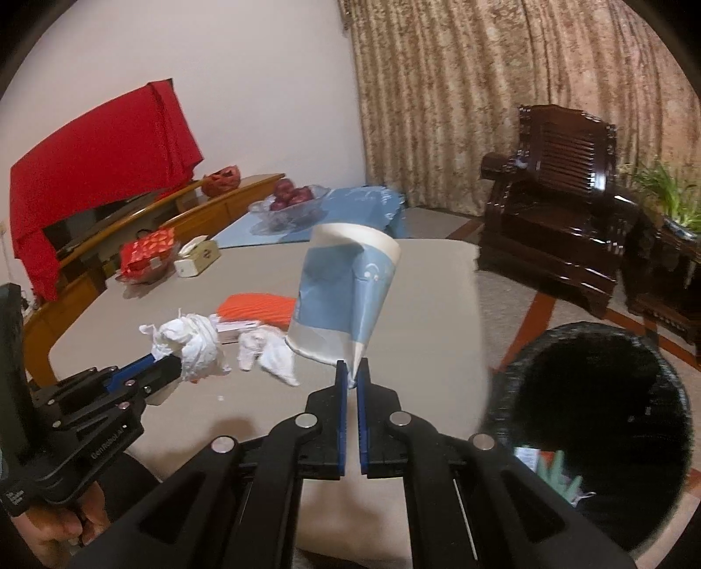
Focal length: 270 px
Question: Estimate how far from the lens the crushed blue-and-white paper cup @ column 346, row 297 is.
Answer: The z-distance from the camera to the crushed blue-and-white paper cup @ column 346, row 297 is 12.9 centimeters.

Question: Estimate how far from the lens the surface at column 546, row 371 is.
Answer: The z-distance from the camera to the surface at column 546, row 371 is 28.0 centimeters.

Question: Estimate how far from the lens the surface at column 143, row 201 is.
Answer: The z-distance from the camera to the surface at column 143, row 201 is 110.3 centimeters.

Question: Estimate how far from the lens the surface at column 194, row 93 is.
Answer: The z-distance from the camera to the surface at column 194, row 93 is 117.6 centimeters.

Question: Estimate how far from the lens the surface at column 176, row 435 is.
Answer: The z-distance from the camera to the surface at column 176, row 435 is 27.0 centimeters.

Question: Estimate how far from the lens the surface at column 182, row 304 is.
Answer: The z-distance from the camera to the surface at column 182, row 304 is 54.1 centimeters.

